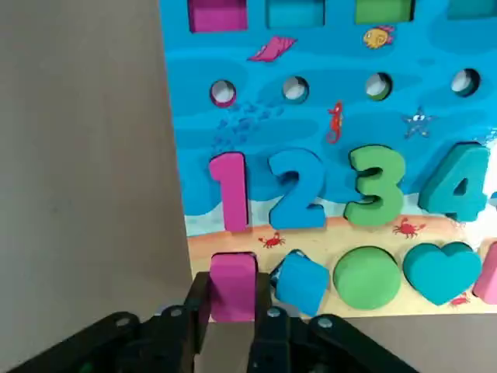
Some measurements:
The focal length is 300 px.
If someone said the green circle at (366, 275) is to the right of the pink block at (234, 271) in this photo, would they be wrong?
no

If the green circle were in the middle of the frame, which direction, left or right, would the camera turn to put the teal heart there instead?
right

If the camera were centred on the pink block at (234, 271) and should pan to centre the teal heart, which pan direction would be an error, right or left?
left

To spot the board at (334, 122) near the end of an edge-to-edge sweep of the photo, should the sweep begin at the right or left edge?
left

